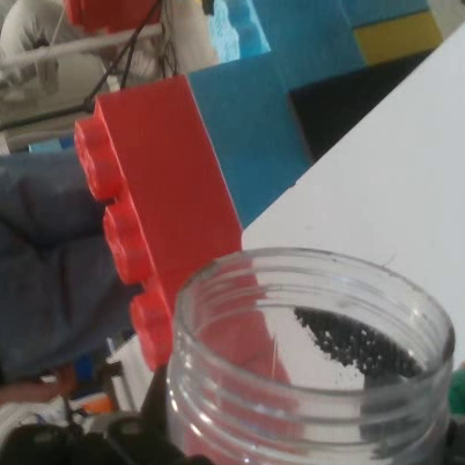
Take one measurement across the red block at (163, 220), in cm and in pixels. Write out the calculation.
Actual size ≈ 19.6 cm
Opposite edges: (107, 239), (230, 199)
Apparent size = √((230 − 107)² + (239 − 199)²) = 129 px
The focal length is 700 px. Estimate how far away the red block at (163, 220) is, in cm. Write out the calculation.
Depth = focal length × actual size ÷ apparent size = 700 × 19.6 ÷ 129 = 106.4 cm
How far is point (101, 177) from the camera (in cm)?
104.9
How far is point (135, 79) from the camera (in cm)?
262.7
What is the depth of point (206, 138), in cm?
106.2
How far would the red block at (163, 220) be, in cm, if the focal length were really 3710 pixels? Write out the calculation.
Depth = focal length × actual size ÷ apparent size = 3710 × 19.6 ÷ 129 = 563.7 cm
